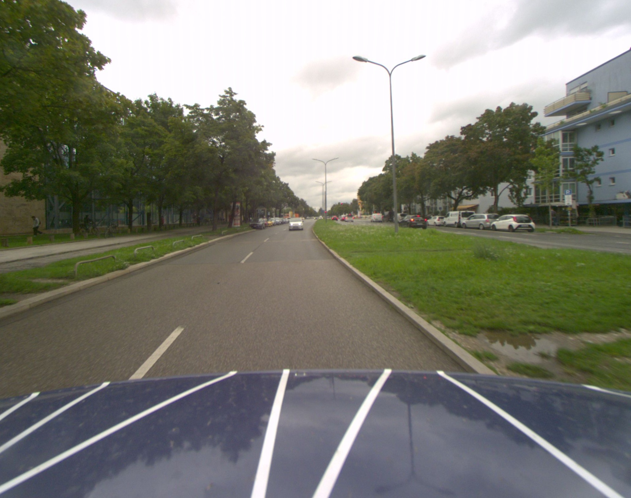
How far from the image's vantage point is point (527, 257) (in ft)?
31.4

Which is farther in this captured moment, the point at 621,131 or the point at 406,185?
the point at 406,185

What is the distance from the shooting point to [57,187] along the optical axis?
54.6 feet

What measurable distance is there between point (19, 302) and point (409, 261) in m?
9.57

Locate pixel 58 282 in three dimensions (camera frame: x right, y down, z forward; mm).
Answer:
(-6475, 839, 7028)

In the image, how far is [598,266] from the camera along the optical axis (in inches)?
324

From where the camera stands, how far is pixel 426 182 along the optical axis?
139ft

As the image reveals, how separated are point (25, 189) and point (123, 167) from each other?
5.57 metres

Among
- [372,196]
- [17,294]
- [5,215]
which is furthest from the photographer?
[372,196]

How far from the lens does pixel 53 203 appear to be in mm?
28232

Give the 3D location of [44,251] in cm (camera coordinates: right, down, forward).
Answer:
(-1299, 14, 1317)

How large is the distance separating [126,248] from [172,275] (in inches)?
350

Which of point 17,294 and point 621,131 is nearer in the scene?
point 17,294

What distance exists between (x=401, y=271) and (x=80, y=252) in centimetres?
1417

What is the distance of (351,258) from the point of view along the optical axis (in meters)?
10.4

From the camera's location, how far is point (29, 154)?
15.6m

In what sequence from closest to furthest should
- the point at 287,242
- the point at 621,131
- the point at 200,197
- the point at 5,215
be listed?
the point at 287,242 → the point at 5,215 → the point at 621,131 → the point at 200,197

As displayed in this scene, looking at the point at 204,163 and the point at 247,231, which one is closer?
the point at 204,163

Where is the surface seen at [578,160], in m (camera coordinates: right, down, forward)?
(24.34, -8.44, 29.97)

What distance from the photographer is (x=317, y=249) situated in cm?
1406

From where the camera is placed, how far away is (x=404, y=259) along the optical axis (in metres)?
9.79

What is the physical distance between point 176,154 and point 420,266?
73.1 ft

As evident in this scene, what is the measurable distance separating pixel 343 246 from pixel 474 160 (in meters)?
25.8
